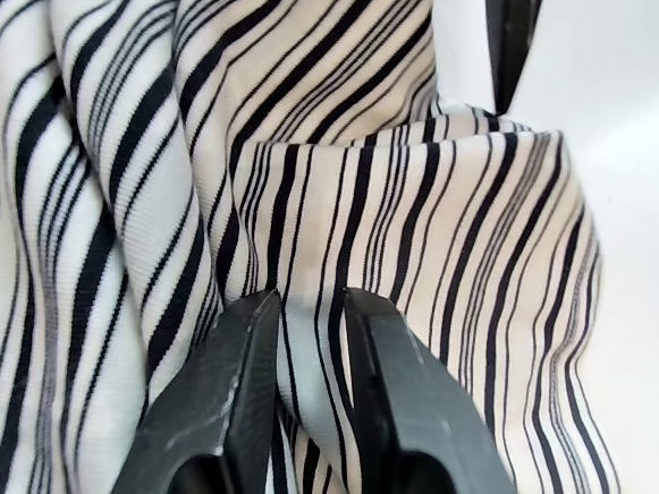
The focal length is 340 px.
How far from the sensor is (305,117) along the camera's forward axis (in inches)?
4.46

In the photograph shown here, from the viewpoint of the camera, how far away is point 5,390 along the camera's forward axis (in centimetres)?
7.2

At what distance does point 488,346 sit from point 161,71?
0.408ft

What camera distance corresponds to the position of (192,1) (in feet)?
0.30

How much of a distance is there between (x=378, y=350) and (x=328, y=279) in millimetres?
39

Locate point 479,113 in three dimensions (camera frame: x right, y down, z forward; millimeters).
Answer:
(51, -45, 124)

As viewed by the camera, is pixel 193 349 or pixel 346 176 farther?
pixel 346 176

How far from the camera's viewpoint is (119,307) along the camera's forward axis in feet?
0.24

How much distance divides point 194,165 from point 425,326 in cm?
8.5

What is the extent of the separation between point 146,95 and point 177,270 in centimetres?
4.0

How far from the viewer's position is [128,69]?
3.13 inches

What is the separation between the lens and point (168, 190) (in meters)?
0.08

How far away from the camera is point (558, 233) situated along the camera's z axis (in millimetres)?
126

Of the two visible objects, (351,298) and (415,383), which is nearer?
(415,383)

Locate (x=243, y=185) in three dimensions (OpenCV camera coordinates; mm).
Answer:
(-25, -18, 101)

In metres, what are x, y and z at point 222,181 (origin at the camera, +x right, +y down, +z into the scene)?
(-0.029, -0.018, 0.095)

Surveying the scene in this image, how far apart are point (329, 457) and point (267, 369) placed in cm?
3.8

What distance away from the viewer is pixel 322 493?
0.09m

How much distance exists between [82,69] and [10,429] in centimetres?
8.3

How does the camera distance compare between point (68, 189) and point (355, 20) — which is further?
point (355, 20)

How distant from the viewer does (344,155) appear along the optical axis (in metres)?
0.11
